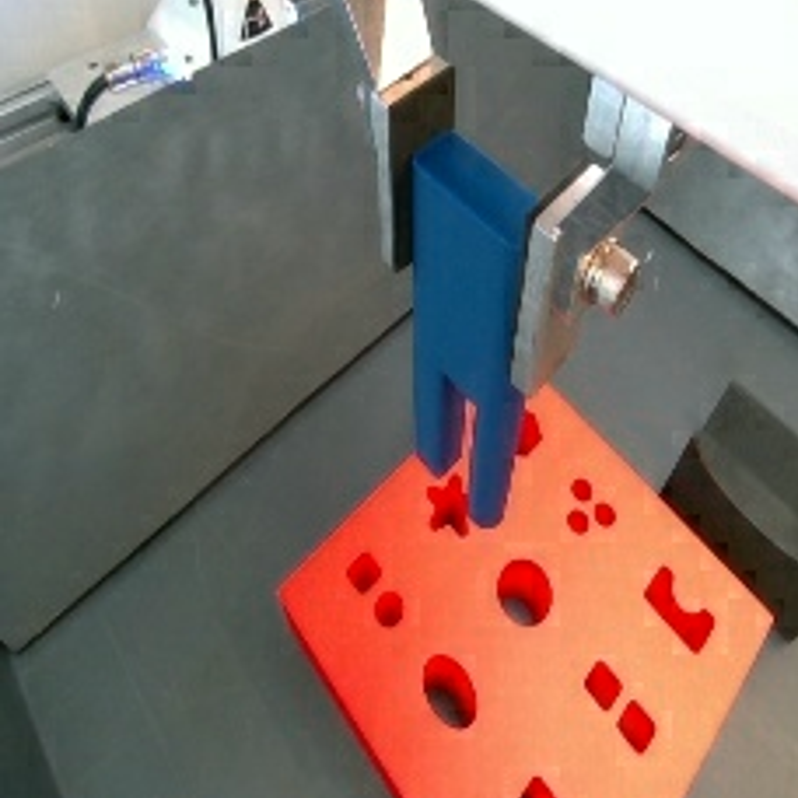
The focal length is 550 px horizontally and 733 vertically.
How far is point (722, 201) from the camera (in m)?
0.551
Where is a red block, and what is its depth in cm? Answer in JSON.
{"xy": [565, 670], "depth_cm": 33.4}
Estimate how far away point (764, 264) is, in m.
0.542
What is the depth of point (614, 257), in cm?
11.9
